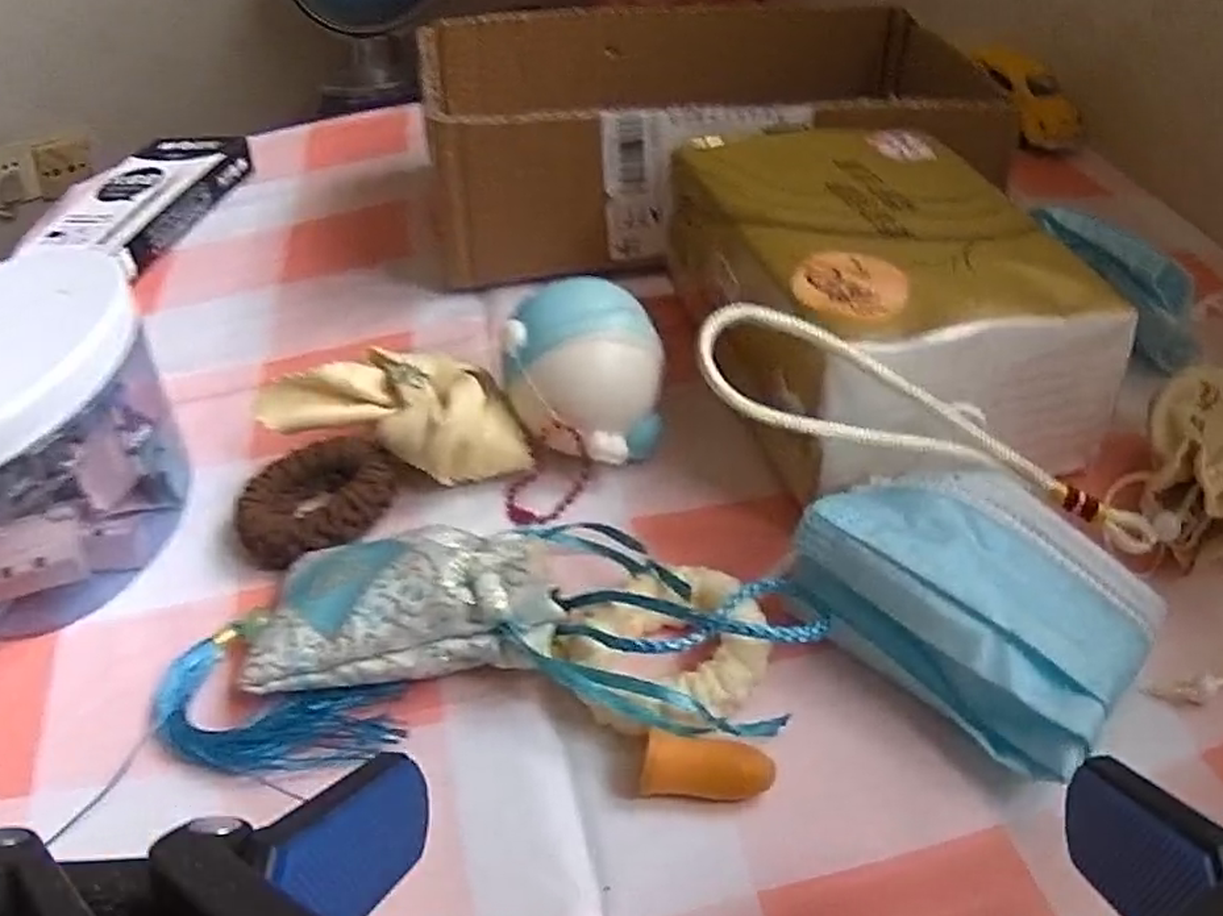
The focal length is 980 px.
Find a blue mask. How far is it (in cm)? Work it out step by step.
Pixel: (953, 582)
Edge pixels: (832, 495), (1115, 699)
Size in pixels = sqrt((1115 - 832)^2 + (699 - 495)^2) = 349 px
Real size ≈ 7.8 cm
Distance = focal length * real size / size in pixels = 980 * 7.8 / 349 = 21.9 cm
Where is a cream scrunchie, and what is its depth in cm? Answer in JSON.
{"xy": [719, 683], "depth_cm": 21.2}
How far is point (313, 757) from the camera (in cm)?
20.0
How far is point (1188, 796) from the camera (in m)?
0.204
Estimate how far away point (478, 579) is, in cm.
21.0
